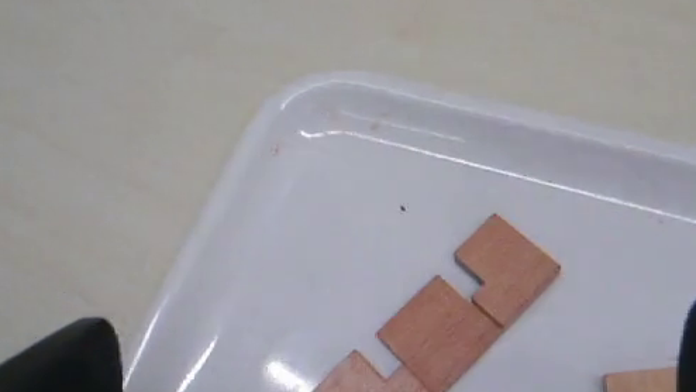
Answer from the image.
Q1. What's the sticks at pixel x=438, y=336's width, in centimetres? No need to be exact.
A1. approx. 3 cm

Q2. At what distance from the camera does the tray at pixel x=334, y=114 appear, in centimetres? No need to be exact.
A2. approx. 24 cm

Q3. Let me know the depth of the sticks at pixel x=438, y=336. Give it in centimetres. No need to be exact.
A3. approx. 20 cm

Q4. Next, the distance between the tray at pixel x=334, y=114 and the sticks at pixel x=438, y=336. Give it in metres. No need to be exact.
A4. approx. 0.09 m

